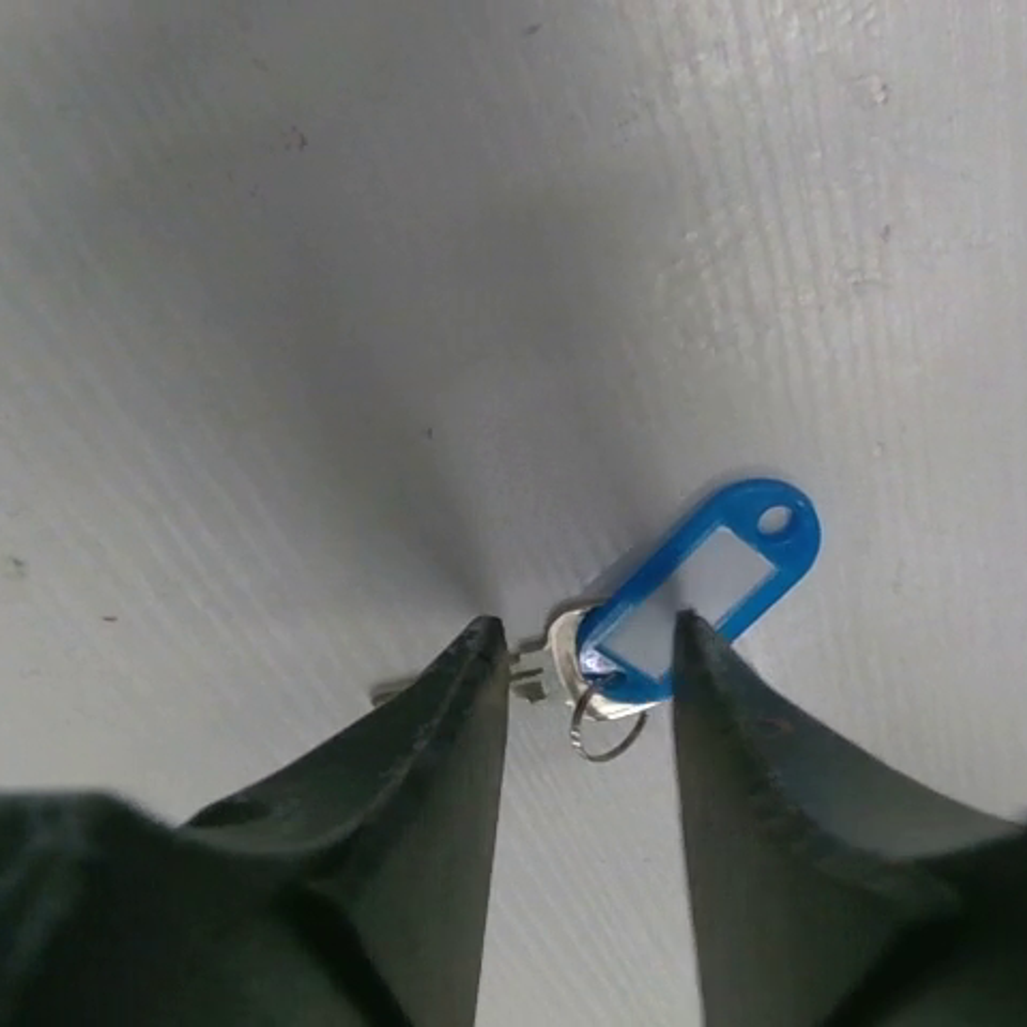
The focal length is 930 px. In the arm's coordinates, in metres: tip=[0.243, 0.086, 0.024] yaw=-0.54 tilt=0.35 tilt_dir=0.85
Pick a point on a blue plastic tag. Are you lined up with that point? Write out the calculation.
Blue plastic tag: at (737, 555)
Spot straight below the gripper: (585, 599)
Offset right in the image ≈ 0.025 m
Offset up in the image ≈ 0.008 m
Image right, in the arm's axes = (cos(yaw), sin(yaw)) = (cos(-0.54), sin(-0.54)) = (0.858, -0.514)
Image up, in the arm's axes = (-sin(yaw), cos(yaw)) = (0.514, 0.858)
Move = offset right × image right + offset up × image up = 0.025 × (0.858, -0.514) + 0.008 × (0.514, 0.858) = (0.026, -0.006) m
New position = tip + move = (0.243, 0.086) + (0.026, -0.006) = (0.269, 0.080) m
Length of the move = √(0.026² + (-0.006)²) = 0.027 m
Lined up (within 0.02 m)? 0.027 ≥ 0.02, so no
